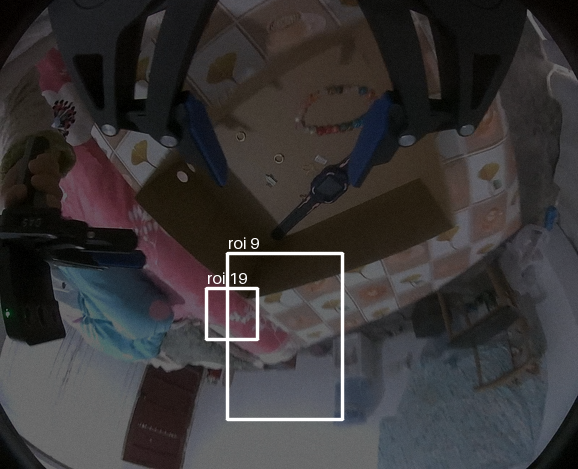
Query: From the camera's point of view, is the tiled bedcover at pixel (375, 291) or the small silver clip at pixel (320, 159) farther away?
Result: tiled bedcover
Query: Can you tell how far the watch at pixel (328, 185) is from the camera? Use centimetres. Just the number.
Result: 29
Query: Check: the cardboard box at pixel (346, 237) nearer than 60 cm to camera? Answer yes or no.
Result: yes
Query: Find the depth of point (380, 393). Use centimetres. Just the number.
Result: 129
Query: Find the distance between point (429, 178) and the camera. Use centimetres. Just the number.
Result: 21
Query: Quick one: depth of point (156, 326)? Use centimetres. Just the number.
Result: 46
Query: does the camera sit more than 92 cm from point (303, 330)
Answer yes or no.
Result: no
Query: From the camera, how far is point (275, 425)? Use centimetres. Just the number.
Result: 148
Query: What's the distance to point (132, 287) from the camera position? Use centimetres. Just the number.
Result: 44
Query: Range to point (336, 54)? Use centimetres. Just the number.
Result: 18
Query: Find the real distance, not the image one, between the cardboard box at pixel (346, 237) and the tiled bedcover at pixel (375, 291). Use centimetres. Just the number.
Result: 24
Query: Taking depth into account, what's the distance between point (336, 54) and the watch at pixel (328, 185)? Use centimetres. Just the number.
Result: 17
